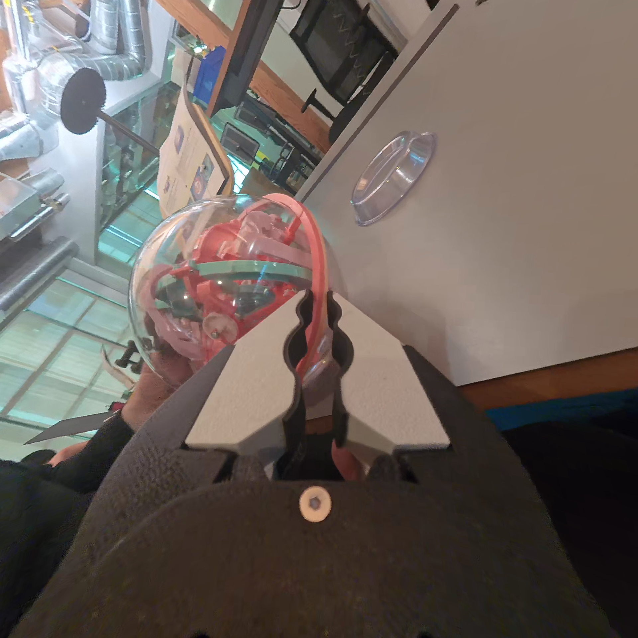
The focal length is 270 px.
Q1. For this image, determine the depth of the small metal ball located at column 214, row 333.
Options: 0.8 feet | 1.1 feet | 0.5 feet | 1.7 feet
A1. 0.5 feet

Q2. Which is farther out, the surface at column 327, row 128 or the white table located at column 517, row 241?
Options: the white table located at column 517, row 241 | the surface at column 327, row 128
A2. the surface at column 327, row 128

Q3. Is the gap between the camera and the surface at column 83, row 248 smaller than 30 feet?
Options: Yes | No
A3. Yes

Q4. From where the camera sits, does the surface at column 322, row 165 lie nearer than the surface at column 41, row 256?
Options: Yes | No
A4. Yes

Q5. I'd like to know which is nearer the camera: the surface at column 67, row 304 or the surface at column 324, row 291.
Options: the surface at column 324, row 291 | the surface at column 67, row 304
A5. the surface at column 324, row 291

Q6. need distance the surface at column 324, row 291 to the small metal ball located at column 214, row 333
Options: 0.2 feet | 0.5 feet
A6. 0.2 feet

